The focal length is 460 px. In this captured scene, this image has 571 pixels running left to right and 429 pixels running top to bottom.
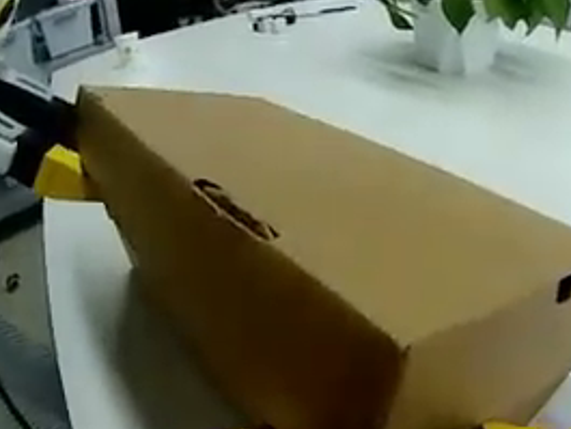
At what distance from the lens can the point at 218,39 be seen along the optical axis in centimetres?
118.9

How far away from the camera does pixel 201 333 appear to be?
129 millimetres

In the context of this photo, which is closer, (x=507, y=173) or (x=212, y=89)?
(x=507, y=173)

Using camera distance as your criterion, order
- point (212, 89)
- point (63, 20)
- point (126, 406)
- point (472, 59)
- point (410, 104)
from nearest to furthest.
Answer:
point (126, 406), point (410, 104), point (472, 59), point (212, 89), point (63, 20)

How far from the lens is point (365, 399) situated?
0.07 metres

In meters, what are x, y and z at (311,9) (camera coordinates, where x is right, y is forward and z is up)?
(0.063, 1.441, 0.697)

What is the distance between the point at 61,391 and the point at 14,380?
1.53 inches

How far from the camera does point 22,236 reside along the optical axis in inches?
79.55

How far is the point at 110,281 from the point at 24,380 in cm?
11.7

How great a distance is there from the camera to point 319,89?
0.67 m

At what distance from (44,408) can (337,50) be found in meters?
0.81

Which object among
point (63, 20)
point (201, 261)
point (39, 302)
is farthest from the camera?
point (63, 20)

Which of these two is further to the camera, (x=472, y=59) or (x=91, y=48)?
(x=91, y=48)

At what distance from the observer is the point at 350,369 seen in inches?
3.04

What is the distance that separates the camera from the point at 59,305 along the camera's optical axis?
339 mm

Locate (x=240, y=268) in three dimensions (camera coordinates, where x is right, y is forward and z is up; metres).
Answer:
(-0.011, 0.104, -0.012)

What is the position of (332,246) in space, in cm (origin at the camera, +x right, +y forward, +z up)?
(1.0, 9.8, -0.7)

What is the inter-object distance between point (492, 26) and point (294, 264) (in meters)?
0.70

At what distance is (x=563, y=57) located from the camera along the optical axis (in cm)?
72.6

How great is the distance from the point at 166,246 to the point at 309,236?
0.06 metres

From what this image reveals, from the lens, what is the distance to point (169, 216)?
13.6 centimetres

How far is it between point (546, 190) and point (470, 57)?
37.5cm
